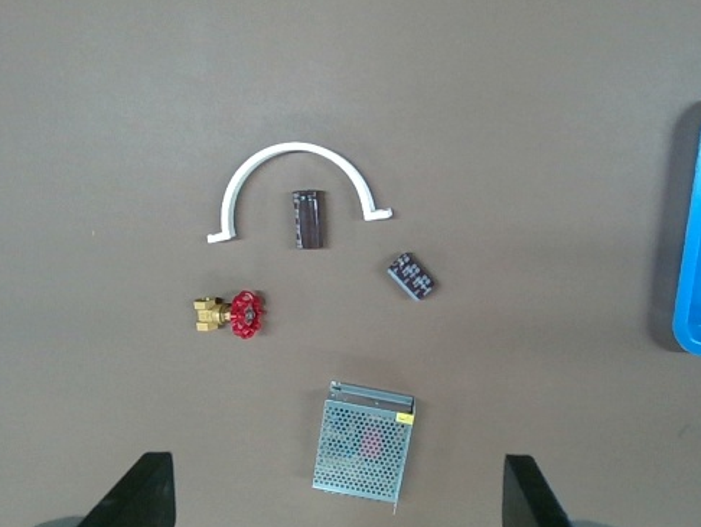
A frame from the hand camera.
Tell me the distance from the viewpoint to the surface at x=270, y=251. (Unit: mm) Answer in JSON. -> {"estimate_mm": 630}
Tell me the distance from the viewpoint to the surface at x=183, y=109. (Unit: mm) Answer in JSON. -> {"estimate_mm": 614}
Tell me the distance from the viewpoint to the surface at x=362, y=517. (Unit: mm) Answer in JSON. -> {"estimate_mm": 671}
